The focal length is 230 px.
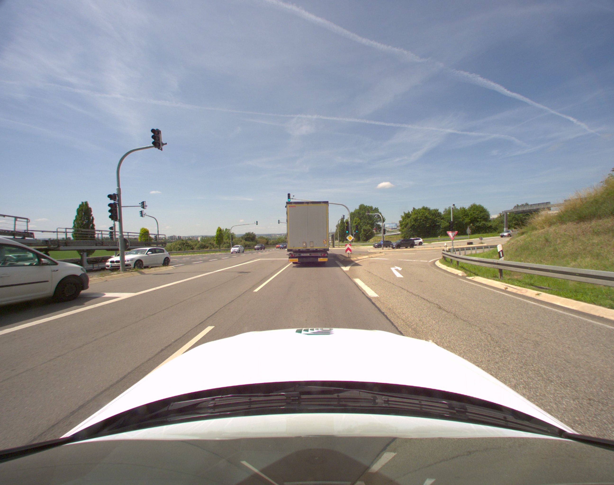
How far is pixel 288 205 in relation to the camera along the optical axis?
1352cm

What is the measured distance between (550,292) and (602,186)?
10.3 metres

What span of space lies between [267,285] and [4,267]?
19.6ft

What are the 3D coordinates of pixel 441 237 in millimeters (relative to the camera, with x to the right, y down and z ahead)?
(35461, -1018, 62550)

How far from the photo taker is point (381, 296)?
21.1ft

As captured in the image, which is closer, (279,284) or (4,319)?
(4,319)

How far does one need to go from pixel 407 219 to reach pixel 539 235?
5924cm

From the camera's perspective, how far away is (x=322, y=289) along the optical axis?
7407mm

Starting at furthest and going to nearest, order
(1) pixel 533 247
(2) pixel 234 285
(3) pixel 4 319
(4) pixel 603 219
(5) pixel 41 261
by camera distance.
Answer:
(1) pixel 533 247
(4) pixel 603 219
(2) pixel 234 285
(5) pixel 41 261
(3) pixel 4 319

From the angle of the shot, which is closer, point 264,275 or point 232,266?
point 264,275

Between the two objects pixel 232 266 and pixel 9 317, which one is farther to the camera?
pixel 232 266

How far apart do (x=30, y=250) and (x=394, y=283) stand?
1024cm

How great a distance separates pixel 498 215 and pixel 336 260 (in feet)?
250

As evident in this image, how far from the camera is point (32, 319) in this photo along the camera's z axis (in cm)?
474

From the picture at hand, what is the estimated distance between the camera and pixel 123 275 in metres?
10.5

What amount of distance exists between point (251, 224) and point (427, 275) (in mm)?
46666

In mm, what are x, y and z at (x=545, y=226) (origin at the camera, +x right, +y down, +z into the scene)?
(13328, -812, 13060)

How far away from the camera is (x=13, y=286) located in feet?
16.5

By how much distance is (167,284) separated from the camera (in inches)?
335

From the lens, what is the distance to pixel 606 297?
5090 millimetres

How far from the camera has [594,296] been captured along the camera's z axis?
5222mm

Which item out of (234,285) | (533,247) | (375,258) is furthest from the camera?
(375,258)

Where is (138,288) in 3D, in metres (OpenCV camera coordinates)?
(-5.94, 1.60, 7.92)
